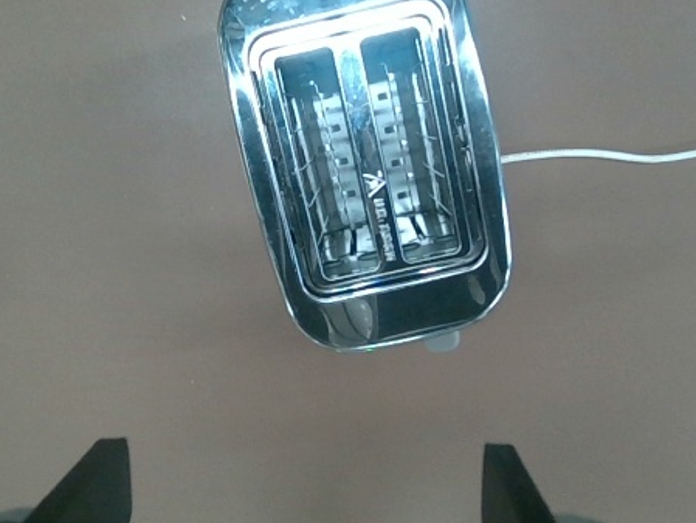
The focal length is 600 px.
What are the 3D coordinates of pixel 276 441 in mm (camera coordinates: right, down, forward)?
(-72, 180, 609)

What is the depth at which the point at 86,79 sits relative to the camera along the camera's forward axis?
52.8 centimetres

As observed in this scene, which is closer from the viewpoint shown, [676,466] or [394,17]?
[394,17]

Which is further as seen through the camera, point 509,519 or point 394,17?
point 394,17

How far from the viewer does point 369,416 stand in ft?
1.98

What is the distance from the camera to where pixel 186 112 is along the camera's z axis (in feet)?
1.75

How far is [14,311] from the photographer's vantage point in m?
0.58

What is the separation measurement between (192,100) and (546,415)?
454 mm

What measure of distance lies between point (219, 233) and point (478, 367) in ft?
0.92

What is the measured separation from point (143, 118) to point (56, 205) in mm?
117

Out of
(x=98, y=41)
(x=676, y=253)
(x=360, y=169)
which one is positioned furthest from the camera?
(x=676, y=253)

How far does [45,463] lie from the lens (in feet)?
2.02

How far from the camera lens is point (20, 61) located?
1.721 feet

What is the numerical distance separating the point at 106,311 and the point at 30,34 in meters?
0.26

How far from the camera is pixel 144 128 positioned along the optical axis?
21.17 inches

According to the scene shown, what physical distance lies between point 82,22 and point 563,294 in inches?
19.80

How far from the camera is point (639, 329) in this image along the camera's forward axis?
0.58m

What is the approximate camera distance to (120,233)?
56.0cm

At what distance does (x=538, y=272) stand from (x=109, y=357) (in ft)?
1.39

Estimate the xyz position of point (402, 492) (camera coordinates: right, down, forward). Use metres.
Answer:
(0.055, 0.236, 0.621)

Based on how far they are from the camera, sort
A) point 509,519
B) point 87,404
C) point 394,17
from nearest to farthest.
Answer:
point 509,519 → point 394,17 → point 87,404

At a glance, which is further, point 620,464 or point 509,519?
point 620,464

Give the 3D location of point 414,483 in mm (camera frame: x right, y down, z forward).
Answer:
(68, 226, 619)
